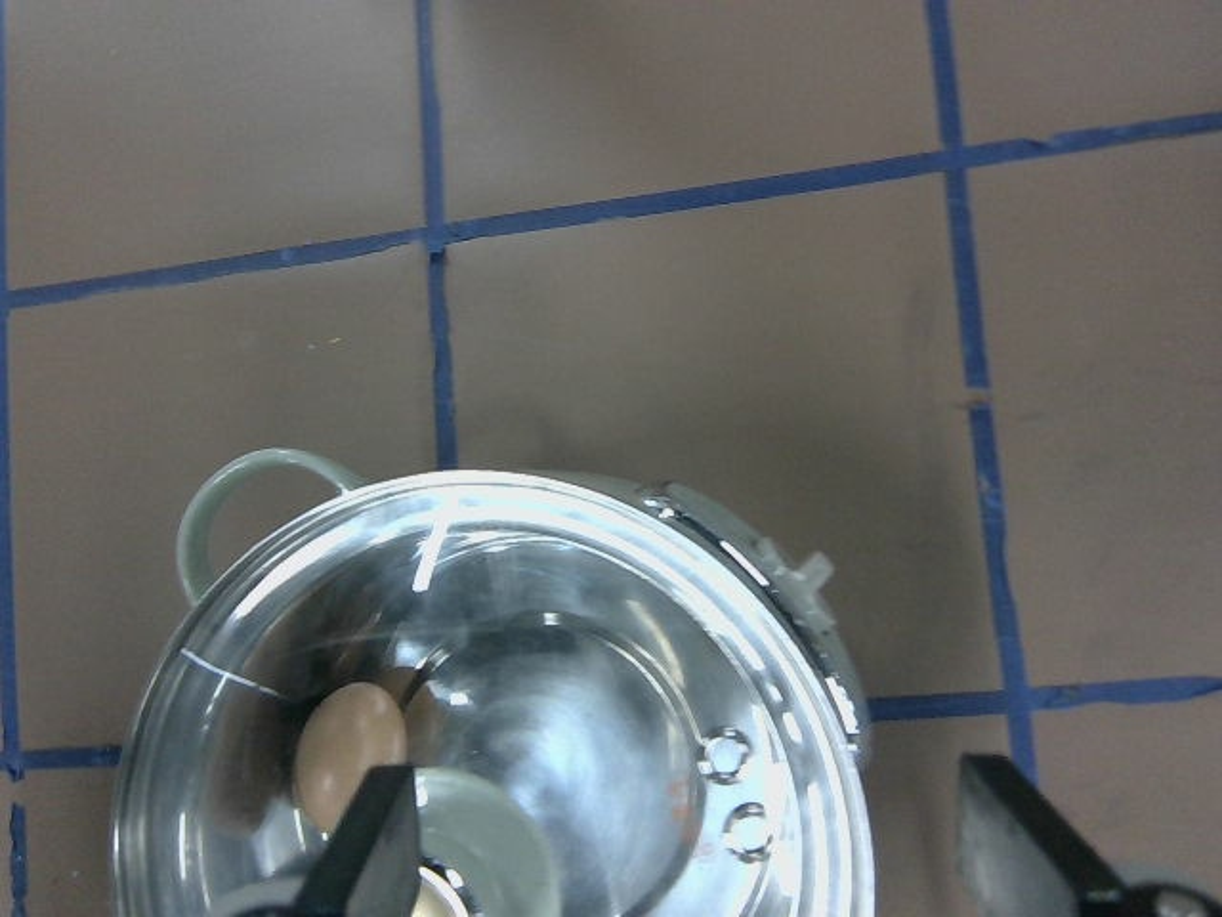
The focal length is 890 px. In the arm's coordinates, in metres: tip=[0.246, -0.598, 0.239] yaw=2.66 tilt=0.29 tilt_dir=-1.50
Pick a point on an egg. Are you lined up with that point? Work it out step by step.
Egg: pixel (354, 734)
Spot straight below the gripper: (731, 660)
Error right in the image: about -0.144 m
Error up in the image: about -0.021 m
Image right, in the arm's axes = (cos(yaw), sin(yaw)) = (cos(2.66), sin(2.66)) = (-0.886, 0.463)
Image up, in the arm's axes = (-sin(yaw), cos(yaw)) = (-0.463, -0.886)
Move = error right * image right + error up * image up = -0.144 * (-0.886, 0.463) + (-0.021) * (-0.463, -0.886) = (0.137, -0.048) m
Goal = tip + move = (0.246, -0.598) + (0.137, -0.048) = (0.383, -0.646) m
Length of the move = sqrt(0.137^2 + (-0.048)^2) = 0.145 m
Lined up (within 0.02 m)? 0.145 >= 0.02, so no
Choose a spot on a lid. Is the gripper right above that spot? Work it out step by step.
Lid: pixel (575, 660)
Spot straight below the gripper: (731, 660)
Error right in the image: about -0.061 m
Error up in the image: about 0.004 m
Image right, in the arm's axes = (cos(yaw), sin(yaw)) = (cos(2.66), sin(2.66)) = (-0.886, 0.463)
Image up, in the arm's axes = (-sin(yaw), cos(yaw)) = (-0.463, -0.886)
Move = error right * image right + error up * image up = -0.061 * (-0.886, 0.463) + 0.004 * (-0.463, -0.886) = (0.052, -0.032) m
Goal = tip + move = (0.246, -0.598) + (0.052, -0.032) = (0.298, -0.630) m
Length of the move = sqrt(0.052^2 + (-0.032)^2) = 0.061 m
Lined up (within 0.02 m)? 0.061 >= 0.02, so no
